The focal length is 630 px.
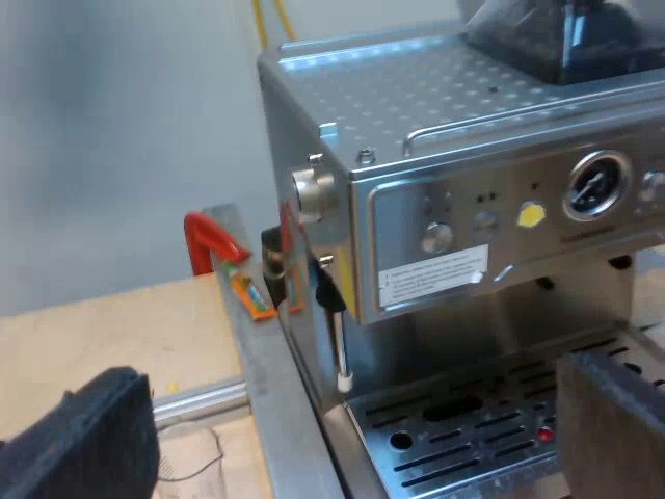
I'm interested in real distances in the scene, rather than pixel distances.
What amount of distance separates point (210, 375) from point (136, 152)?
1.930 feet

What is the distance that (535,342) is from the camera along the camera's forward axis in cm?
59.7

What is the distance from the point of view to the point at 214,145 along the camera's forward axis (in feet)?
3.776

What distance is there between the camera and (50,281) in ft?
3.962

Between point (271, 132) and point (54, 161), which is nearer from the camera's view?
point (271, 132)

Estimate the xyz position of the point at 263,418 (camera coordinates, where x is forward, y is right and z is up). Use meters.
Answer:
(0.554, -0.068, -0.134)

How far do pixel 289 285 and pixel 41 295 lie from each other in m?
0.811

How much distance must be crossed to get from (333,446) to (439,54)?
0.321 metres

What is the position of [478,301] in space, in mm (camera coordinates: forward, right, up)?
(552, 120, -32)

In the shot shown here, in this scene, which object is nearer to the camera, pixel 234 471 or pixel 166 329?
pixel 234 471

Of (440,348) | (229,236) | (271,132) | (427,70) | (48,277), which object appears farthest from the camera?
(48,277)

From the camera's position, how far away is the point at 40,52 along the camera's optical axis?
995mm

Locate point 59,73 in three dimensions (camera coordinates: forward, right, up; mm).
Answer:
(1019, -451, 308)

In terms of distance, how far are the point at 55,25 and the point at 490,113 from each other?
853 mm

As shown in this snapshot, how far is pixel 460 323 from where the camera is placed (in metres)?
0.557

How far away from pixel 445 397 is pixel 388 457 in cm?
8.3

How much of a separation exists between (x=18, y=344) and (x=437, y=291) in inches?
22.81

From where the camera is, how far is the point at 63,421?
93mm

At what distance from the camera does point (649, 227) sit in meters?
0.409

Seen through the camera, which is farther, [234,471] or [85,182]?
[85,182]

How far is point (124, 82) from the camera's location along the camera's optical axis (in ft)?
3.446

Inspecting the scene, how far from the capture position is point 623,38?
1.286 feet

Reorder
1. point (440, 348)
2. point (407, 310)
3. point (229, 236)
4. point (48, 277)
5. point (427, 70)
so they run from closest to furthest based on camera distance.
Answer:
1. point (407, 310)
2. point (427, 70)
3. point (440, 348)
4. point (229, 236)
5. point (48, 277)
